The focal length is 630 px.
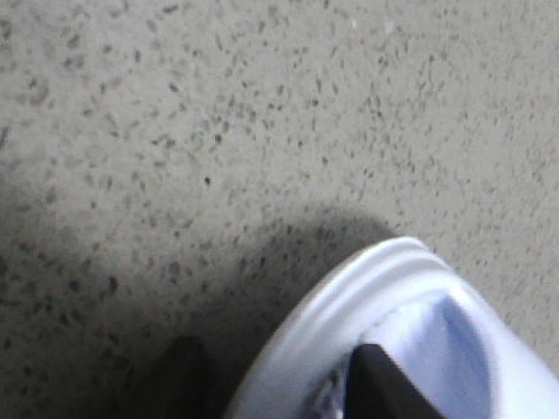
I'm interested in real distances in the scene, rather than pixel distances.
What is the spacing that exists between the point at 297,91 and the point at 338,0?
25mm

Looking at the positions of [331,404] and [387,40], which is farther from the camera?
[387,40]

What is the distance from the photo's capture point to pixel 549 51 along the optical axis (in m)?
0.226

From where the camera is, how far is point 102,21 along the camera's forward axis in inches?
4.30

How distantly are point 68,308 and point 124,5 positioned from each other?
0.177ft

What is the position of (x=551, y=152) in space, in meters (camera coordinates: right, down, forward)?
(0.101, -0.021, 0.234)

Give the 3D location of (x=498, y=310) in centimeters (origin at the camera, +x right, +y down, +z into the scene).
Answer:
(7.4, 3.4, 21.4)

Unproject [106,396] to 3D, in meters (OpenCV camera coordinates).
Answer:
(-0.032, 0.034, 0.115)

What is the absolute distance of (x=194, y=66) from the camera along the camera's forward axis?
4.83 inches

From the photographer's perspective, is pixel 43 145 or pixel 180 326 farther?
pixel 180 326

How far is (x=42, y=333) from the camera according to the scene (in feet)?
0.348

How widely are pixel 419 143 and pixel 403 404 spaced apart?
0.328 feet

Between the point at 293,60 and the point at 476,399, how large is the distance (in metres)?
0.082

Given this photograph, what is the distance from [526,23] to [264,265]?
0.136m

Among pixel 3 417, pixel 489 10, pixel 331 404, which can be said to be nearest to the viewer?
pixel 3 417

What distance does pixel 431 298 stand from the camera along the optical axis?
13.7 cm

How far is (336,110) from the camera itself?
15.2 cm

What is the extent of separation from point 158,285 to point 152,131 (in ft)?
0.097

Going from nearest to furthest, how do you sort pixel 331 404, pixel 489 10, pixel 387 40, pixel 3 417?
pixel 3 417 < pixel 331 404 < pixel 387 40 < pixel 489 10

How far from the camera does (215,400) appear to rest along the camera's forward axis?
13.1cm

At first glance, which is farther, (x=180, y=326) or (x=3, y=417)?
(x=180, y=326)

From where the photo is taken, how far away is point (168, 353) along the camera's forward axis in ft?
0.343

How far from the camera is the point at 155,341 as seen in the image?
0.122 meters
